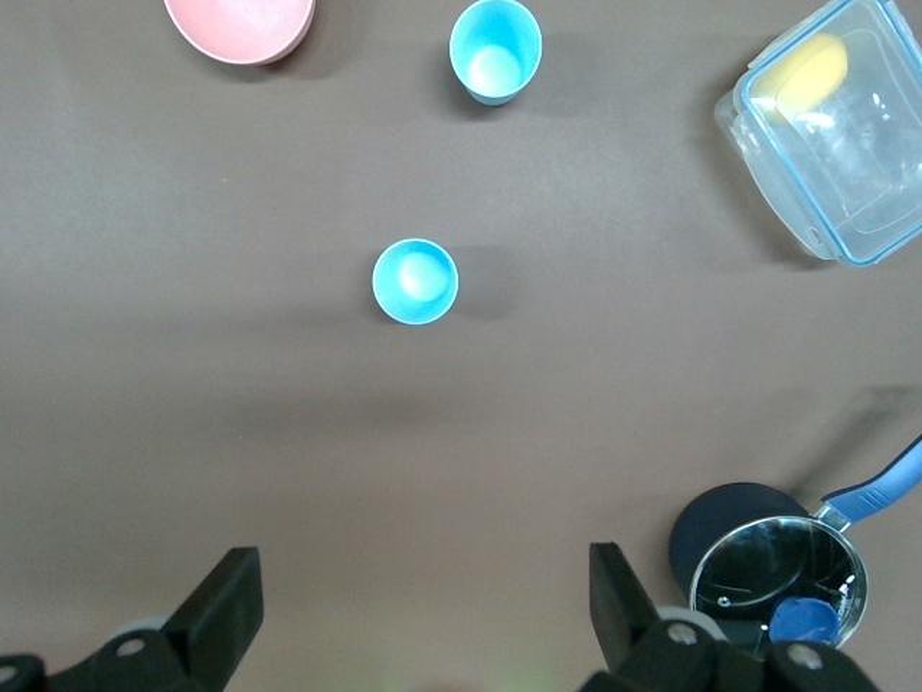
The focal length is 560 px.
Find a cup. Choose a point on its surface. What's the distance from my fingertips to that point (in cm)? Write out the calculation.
Where the fingertips would meet: pixel (427, 551), depth ≈ 16.4 cm
Cup: pixel (494, 46), depth ≈ 51.7 cm
Forward = object depth - fingertip depth = 51.7 - 16.4 = 35.3 cm
Right of the fingertips ≈ 3.9 cm
Down from the fingertips ≈ -34.1 cm
Straight-line distance = √(forward² + right² + down²) = √(35.3² + 3.9² + (-34.1)²) = 49.2 cm
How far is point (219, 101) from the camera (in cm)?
54.7
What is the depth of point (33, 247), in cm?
58.3
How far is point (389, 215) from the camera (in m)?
0.566
